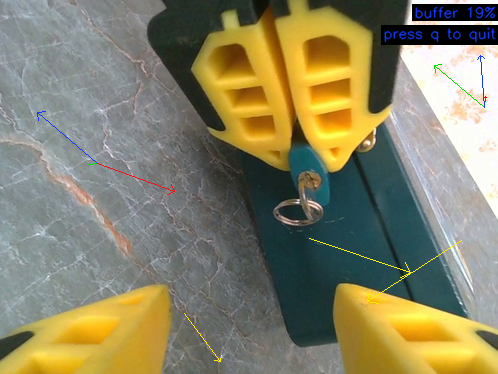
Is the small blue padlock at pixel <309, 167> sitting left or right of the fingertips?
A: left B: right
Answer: B
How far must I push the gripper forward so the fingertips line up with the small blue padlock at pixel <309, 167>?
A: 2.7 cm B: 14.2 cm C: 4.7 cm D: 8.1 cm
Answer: A
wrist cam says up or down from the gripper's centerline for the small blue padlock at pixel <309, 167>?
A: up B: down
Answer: A
